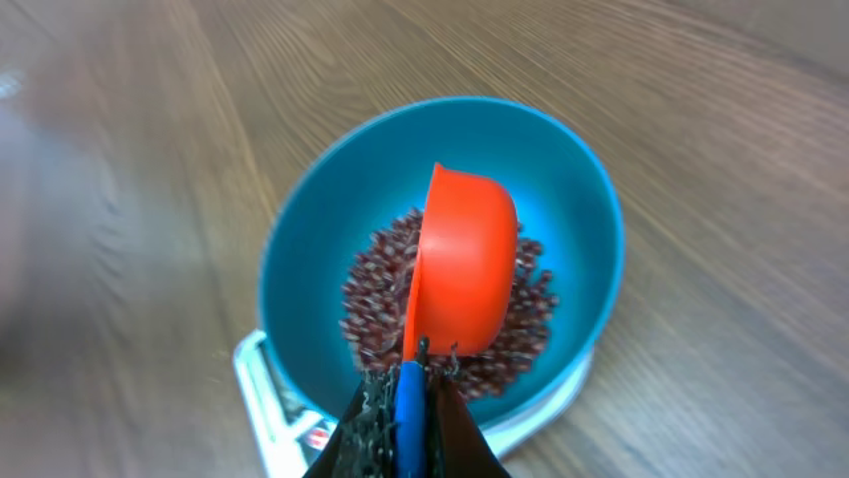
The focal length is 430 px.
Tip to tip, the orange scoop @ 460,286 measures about 6 centimeters.
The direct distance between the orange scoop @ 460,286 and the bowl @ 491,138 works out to 14 centimeters.
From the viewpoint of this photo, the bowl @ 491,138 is 24 centimeters away.
